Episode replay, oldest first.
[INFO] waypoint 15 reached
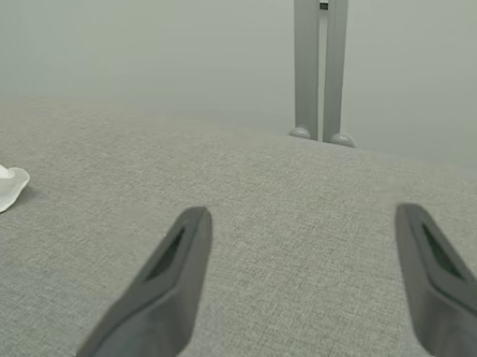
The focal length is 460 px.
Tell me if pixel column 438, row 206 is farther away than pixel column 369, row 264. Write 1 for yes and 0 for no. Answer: 1
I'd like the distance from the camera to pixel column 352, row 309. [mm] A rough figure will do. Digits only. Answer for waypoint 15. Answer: 248
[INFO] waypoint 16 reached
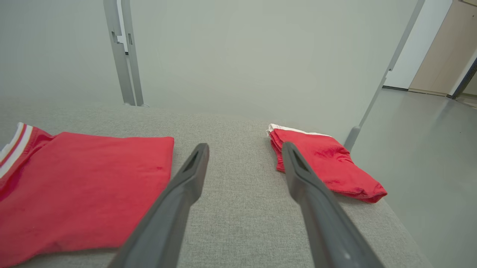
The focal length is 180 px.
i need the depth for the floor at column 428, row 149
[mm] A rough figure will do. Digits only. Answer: 1420
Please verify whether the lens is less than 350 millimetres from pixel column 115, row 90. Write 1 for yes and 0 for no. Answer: 0
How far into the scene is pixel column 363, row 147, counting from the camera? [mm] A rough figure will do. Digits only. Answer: 1341
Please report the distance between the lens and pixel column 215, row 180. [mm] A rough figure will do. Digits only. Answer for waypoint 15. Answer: 380
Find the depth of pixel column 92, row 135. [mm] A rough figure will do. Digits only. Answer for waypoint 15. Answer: 480
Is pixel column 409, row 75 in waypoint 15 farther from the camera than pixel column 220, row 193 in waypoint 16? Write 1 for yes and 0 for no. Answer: 1
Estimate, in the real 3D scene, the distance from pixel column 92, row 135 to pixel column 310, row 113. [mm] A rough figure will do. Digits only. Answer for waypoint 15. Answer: 388
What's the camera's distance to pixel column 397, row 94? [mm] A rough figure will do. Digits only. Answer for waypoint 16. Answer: 2605
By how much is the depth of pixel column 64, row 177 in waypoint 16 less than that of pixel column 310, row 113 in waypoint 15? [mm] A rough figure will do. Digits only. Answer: 559
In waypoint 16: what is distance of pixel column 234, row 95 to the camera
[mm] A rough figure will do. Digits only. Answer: 744
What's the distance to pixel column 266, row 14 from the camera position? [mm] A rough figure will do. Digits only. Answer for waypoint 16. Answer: 605
